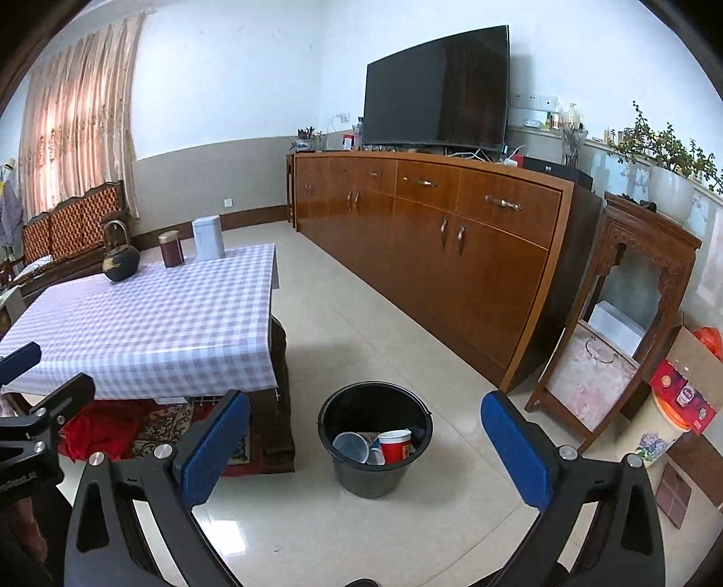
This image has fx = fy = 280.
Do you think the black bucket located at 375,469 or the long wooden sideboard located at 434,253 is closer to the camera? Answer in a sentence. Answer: The nearer one is the black bucket.
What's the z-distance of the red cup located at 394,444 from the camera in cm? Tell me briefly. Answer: 55.3 cm from the camera.
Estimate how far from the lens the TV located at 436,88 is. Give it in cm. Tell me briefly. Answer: 105.4 cm or so.
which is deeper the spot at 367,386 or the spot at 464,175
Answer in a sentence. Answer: The spot at 464,175 is deeper.
